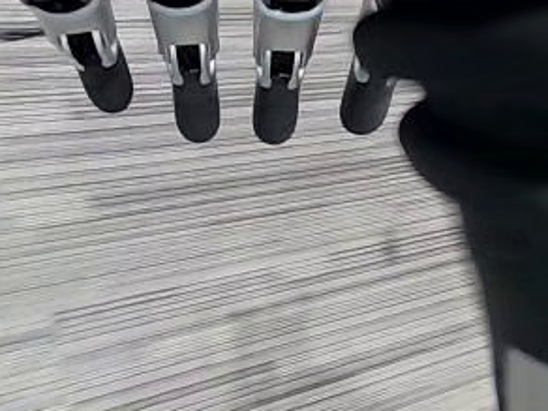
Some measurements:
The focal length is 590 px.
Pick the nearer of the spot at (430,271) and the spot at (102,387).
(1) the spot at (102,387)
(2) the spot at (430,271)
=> (1) the spot at (102,387)
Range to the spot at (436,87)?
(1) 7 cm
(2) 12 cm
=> (1) 7 cm
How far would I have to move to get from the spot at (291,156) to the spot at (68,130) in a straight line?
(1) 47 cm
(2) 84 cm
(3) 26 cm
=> (3) 26 cm
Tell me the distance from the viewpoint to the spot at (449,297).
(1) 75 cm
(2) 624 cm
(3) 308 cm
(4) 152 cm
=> (1) 75 cm
